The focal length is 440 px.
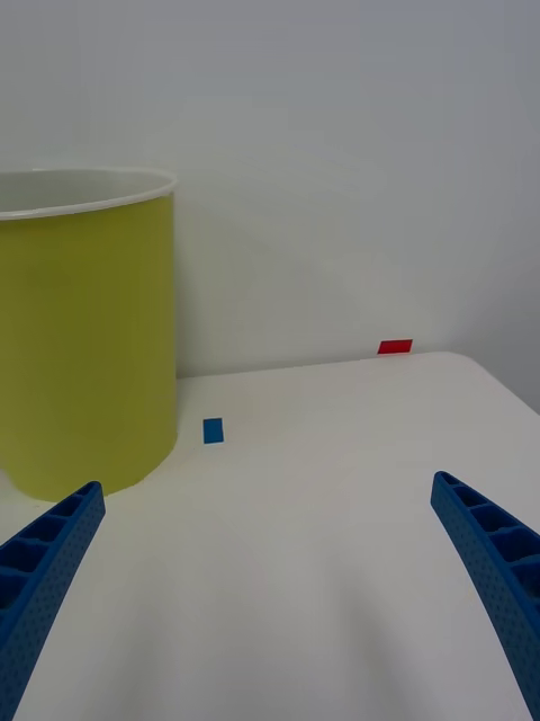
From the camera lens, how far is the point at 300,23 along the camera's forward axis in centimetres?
36.3

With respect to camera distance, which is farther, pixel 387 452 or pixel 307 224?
pixel 307 224

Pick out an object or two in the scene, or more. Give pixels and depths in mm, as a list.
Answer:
- light green bin (83, 334): 272 mm

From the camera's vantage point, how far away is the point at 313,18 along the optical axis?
0.362 meters

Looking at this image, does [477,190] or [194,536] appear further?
[477,190]

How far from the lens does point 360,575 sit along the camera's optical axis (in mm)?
299

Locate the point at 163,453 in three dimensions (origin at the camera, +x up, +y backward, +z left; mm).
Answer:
(-82, -392, 93)

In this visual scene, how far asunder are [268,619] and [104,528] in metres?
0.141

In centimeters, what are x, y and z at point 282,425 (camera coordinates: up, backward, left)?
(-6.4, -44.1, -1.4)

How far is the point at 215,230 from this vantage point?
0.439m

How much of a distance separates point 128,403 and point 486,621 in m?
0.277

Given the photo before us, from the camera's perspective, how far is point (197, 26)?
35.2 cm

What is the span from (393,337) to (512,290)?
0.157 m

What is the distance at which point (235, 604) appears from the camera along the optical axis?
0.922 feet

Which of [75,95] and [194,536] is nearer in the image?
[194,536]

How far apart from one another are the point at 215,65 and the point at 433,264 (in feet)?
0.996

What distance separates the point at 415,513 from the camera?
1.131 feet

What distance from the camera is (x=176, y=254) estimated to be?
444mm
